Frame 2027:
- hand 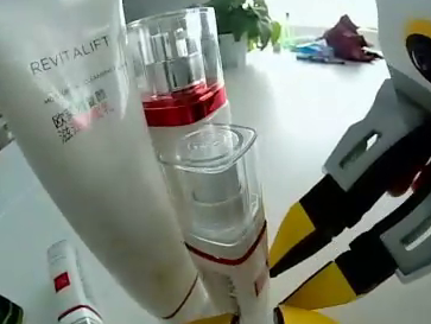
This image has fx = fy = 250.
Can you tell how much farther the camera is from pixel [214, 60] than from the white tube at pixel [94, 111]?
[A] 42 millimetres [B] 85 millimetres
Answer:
A
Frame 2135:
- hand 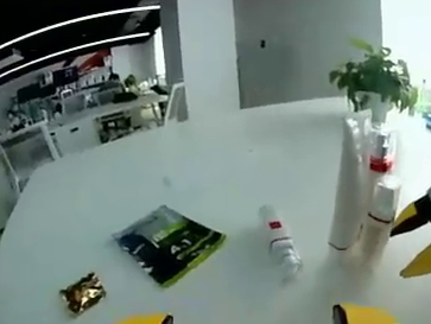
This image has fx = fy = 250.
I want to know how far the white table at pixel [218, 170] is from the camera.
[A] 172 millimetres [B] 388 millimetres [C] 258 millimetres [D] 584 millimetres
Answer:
D
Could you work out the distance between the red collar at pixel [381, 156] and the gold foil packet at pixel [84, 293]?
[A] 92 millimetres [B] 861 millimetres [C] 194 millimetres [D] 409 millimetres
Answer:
D
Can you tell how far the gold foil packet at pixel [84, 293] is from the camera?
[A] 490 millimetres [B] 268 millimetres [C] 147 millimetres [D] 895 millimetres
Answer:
B
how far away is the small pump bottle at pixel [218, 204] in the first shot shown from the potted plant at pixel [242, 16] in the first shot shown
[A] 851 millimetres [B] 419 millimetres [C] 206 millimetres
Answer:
A
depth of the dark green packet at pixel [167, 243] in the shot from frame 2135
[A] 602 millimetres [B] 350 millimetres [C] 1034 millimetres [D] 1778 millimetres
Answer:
B
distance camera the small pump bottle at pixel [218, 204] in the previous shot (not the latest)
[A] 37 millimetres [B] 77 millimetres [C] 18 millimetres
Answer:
B
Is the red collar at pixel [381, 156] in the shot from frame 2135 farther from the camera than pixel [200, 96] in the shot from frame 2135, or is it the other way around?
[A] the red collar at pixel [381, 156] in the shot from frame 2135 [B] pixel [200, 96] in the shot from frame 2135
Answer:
B
